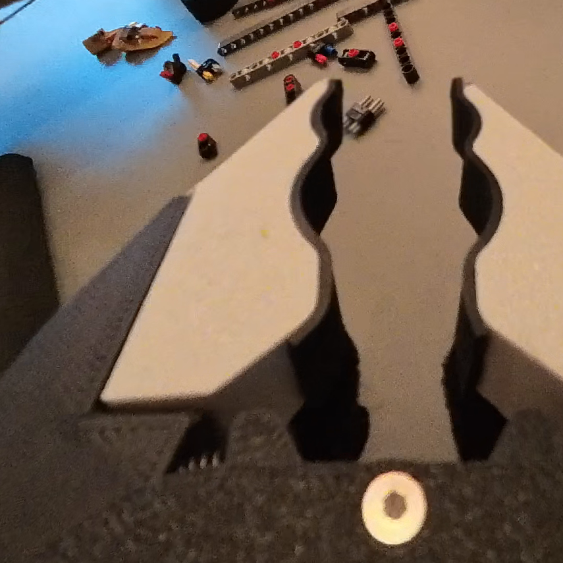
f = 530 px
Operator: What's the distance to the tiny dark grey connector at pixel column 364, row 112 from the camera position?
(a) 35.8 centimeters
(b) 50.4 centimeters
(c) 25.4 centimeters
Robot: (c)
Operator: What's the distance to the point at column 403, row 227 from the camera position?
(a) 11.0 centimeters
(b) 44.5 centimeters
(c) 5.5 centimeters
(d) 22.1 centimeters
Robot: (d)
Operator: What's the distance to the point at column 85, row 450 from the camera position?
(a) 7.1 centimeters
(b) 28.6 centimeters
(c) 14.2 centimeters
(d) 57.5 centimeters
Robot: (a)
